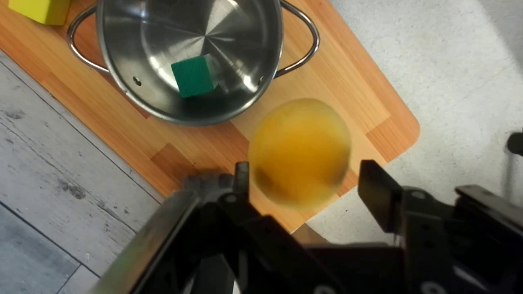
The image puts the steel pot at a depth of 254 mm.
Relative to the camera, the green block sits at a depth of 254 mm.
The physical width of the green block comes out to 31 mm.
